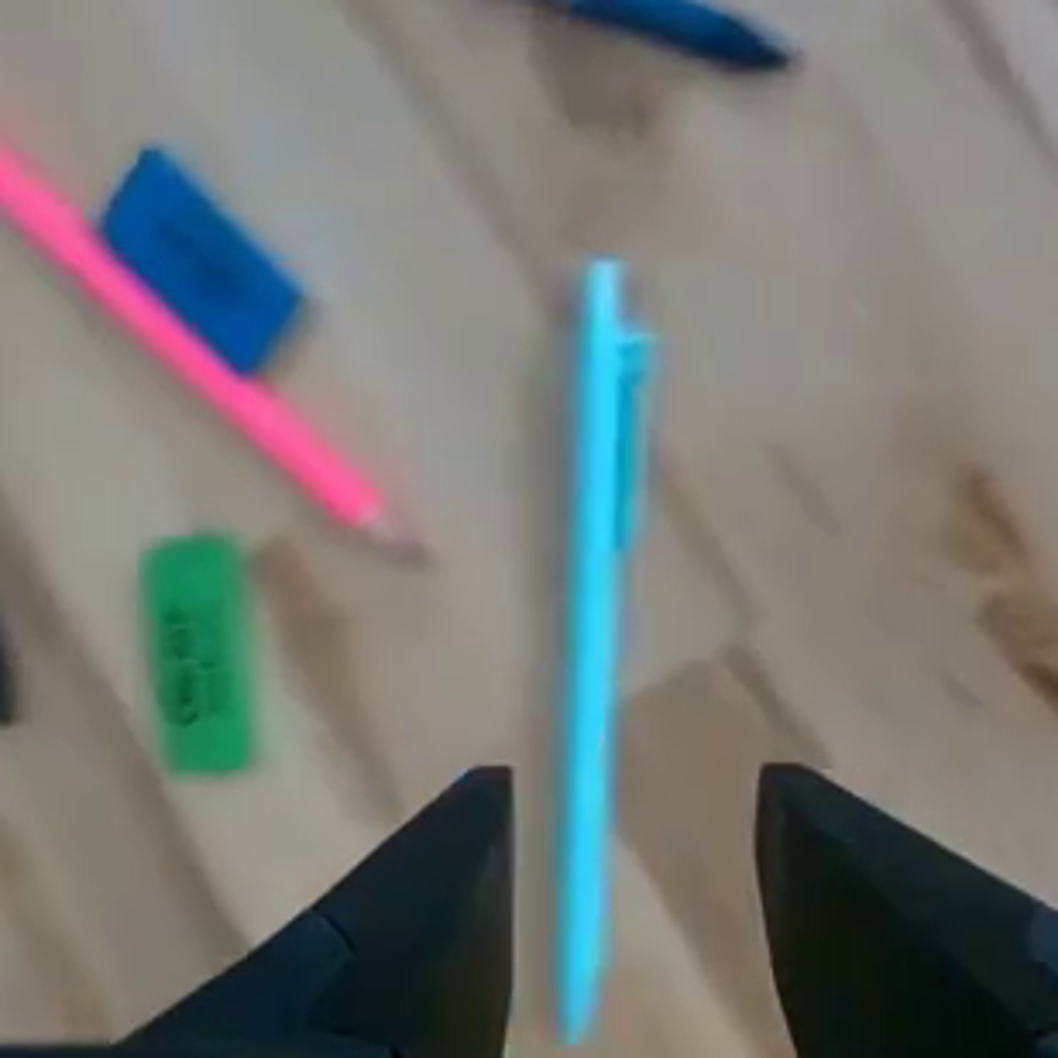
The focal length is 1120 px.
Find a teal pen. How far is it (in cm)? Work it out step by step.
Pixel: (609, 341)
Edge pixels: (586, 1036), (617, 264)
Span in the image = sqrt((617 - 586)^2 + (1036 - 264)^2) = 773 px
Physical span: about 14.7 cm
Depth = focal length * physical span / span in the image = 1120 * 14.7 / 773 = 21.3 cm
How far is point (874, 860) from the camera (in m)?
0.08
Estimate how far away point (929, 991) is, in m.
0.07
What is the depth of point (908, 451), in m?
0.19
